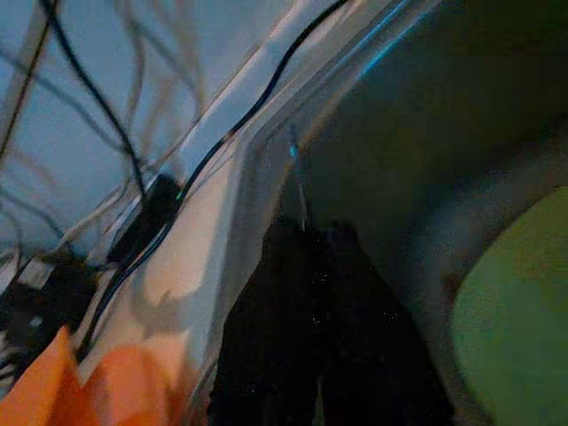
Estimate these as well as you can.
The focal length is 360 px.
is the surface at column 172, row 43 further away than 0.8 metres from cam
no
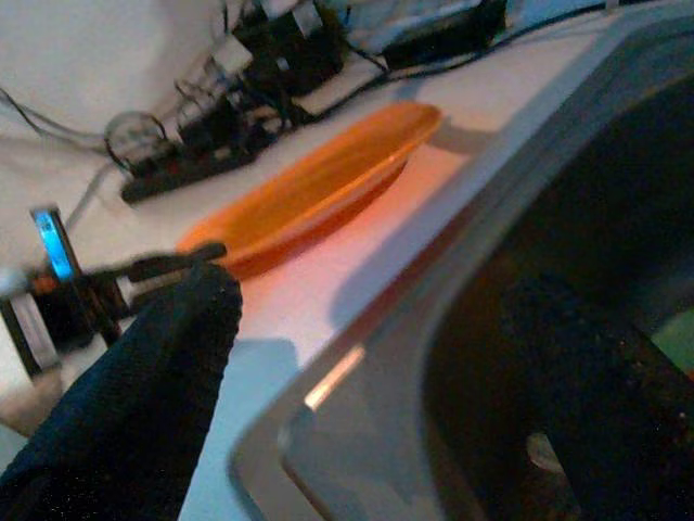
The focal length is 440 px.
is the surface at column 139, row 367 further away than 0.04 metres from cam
yes
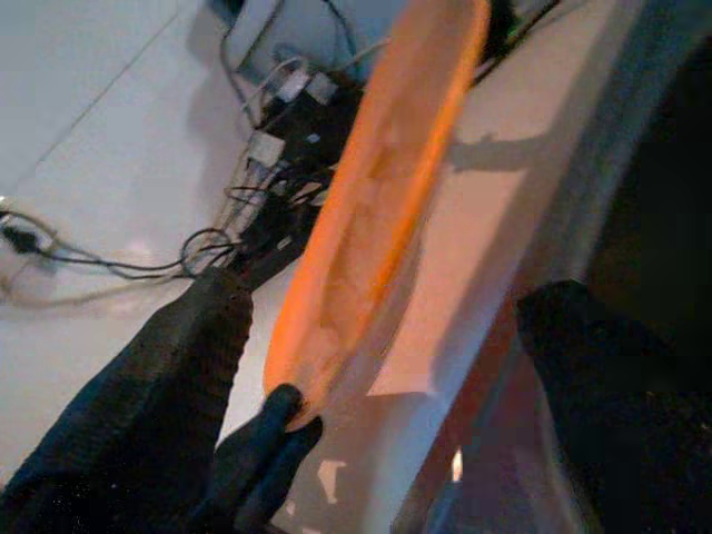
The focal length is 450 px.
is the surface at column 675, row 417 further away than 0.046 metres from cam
yes
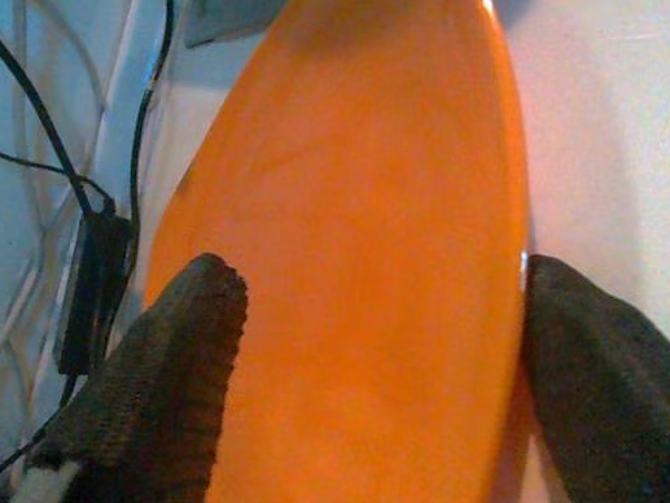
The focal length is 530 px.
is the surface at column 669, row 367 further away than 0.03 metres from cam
yes
